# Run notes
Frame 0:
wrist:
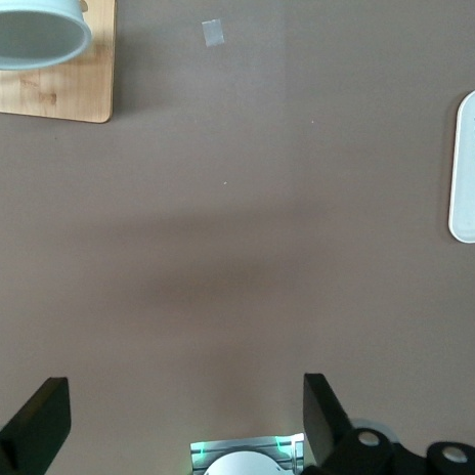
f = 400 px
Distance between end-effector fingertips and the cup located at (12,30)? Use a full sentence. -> The cup located at (12,30) is located 30.1 centimetres from the end effector's fingertips.
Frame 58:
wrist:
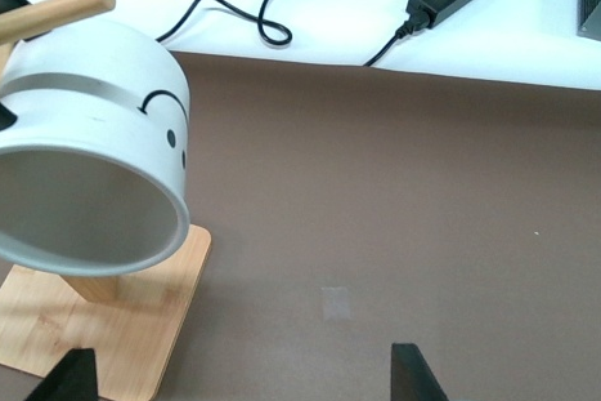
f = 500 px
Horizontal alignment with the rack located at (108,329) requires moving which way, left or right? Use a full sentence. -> In the photo, the rack located at (108,329) is found to the left of the gripper.
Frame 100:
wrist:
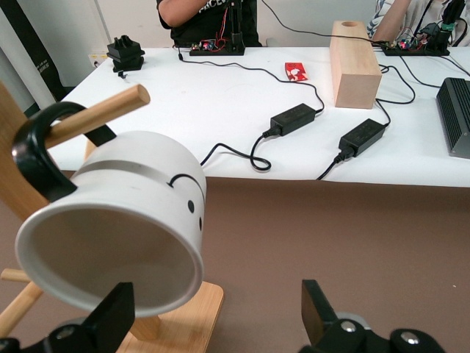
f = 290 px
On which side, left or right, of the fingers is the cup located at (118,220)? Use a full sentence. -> With respect to the fingers, the cup located at (118,220) is located on the left.
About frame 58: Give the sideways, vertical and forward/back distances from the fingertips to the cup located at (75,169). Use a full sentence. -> The TCP reaches the cup located at (75,169) after a tool-frame translation of 8.9 centimetres left, 5.4 centimetres up and 8.3 centimetres forward.
